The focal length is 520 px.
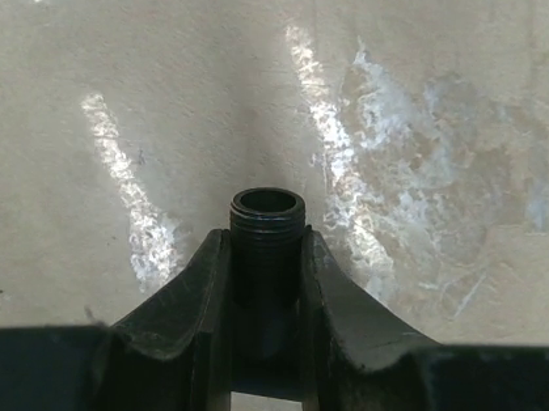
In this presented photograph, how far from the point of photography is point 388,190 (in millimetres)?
173

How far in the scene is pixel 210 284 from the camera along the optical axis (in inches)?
3.98

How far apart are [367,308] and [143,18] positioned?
0.364 ft

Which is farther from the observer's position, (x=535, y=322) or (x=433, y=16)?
(x=535, y=322)

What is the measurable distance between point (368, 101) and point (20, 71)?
108mm

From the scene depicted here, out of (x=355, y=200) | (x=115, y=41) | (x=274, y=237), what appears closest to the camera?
(x=274, y=237)

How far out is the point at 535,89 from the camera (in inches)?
6.54

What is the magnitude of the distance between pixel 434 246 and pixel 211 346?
127 millimetres

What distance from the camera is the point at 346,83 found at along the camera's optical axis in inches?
6.36

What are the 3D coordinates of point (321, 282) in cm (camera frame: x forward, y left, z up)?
(10.2, -0.9, -1.5)

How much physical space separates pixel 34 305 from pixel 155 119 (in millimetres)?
78

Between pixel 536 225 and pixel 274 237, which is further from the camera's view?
pixel 536 225

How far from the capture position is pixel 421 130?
6.60 inches

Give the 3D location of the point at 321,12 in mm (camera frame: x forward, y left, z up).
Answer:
(155, -14, 59)

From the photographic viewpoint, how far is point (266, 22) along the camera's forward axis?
15.4 centimetres

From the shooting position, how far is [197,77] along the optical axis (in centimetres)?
15.8

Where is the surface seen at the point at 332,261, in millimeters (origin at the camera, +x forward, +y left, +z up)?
(119, -13, -13)

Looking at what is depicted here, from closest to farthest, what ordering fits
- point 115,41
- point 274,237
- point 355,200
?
point 274,237 < point 115,41 < point 355,200

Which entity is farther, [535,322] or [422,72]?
[535,322]

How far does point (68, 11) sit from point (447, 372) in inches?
6.03

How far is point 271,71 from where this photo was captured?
0.159 meters

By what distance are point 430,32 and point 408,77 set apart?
0.051 feet

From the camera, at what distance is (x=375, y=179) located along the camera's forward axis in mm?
172
